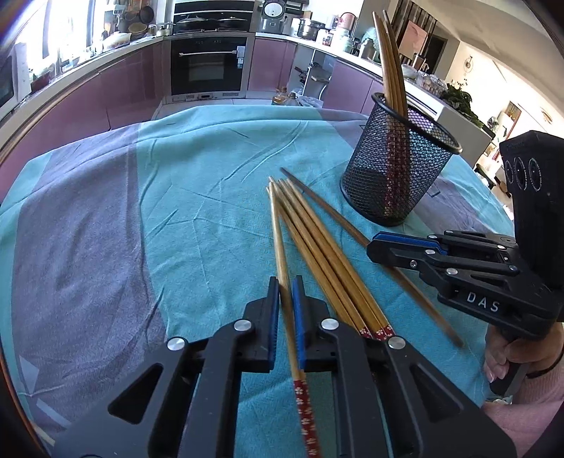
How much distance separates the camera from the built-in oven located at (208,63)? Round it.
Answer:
163 centimeters
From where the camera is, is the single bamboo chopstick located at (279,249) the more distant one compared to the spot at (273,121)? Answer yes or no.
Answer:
No
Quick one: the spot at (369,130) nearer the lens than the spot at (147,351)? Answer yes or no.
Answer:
No
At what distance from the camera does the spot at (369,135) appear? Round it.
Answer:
16 centimeters
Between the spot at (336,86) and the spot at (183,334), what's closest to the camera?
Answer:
The spot at (183,334)
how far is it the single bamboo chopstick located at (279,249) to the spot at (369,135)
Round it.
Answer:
12 centimeters
